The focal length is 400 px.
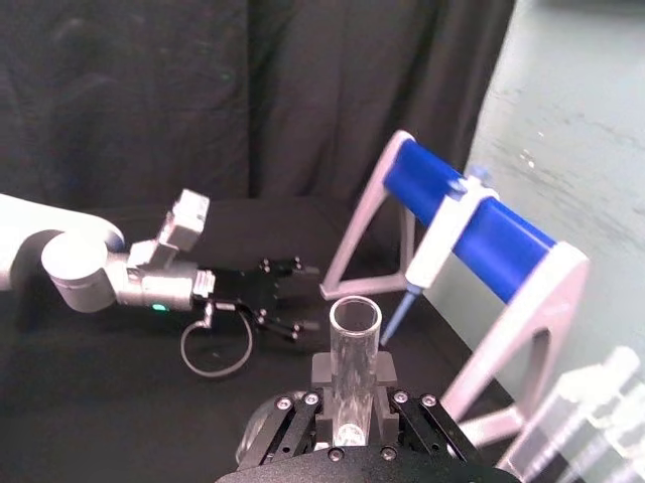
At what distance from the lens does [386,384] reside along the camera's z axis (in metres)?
0.15

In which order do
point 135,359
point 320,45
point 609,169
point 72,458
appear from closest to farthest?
point 72,458 → point 135,359 → point 609,169 → point 320,45

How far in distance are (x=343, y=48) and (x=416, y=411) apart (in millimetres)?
756

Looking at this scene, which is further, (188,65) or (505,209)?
(188,65)

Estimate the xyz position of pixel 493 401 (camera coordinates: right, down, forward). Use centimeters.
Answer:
(22.7, 21.2, 52.2)

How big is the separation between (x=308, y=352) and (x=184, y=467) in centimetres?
20.7

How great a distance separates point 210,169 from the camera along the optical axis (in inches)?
31.92

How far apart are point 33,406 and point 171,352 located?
0.15m

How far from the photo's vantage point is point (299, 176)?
2.954 ft

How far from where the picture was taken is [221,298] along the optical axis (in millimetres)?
454

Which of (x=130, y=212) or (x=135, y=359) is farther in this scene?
(x=130, y=212)

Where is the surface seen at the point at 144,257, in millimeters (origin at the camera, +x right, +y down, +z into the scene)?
(-181, 15, 403)

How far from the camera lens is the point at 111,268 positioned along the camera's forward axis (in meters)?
0.42

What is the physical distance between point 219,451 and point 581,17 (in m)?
0.87

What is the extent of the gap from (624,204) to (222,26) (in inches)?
28.68

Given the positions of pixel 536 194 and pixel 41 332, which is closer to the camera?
pixel 41 332

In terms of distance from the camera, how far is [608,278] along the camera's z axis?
66.8cm

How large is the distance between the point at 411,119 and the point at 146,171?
1.828ft

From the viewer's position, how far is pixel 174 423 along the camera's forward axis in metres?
0.44

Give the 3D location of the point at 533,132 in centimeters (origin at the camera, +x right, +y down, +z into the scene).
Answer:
(41.8, -21.8, 77.9)

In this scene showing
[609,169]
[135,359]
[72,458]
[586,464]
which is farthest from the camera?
[609,169]

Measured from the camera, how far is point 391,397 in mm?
142

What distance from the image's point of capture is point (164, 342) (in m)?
0.53
